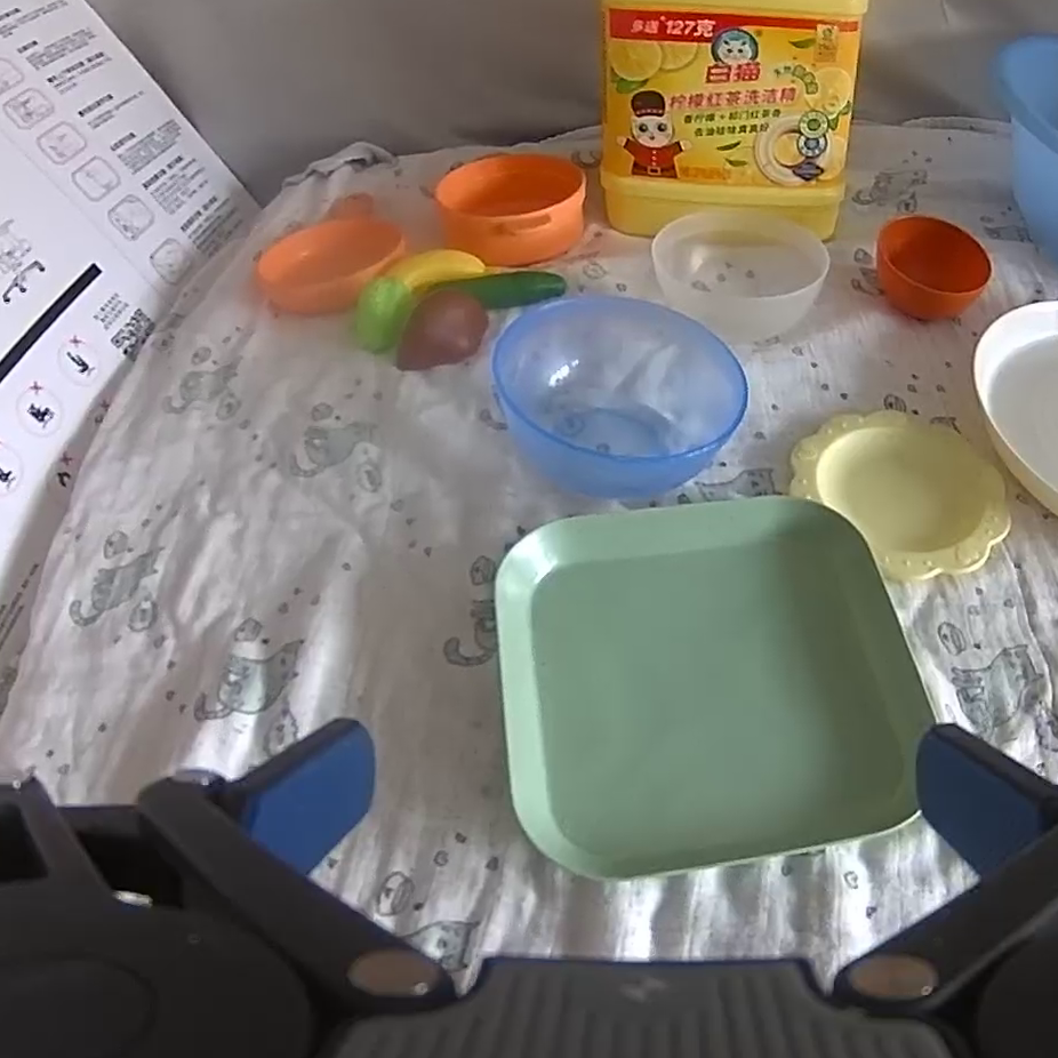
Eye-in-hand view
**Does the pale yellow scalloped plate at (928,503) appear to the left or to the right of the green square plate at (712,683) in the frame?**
right

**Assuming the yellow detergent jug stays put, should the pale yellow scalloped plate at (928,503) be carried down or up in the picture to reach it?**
up

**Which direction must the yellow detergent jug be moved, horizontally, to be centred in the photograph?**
left

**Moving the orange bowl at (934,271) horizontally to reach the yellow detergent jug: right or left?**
left

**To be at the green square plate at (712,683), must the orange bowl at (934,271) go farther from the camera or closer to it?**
closer

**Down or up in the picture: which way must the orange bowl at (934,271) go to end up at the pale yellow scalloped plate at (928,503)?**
down

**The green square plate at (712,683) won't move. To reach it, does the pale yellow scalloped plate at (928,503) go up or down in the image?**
down

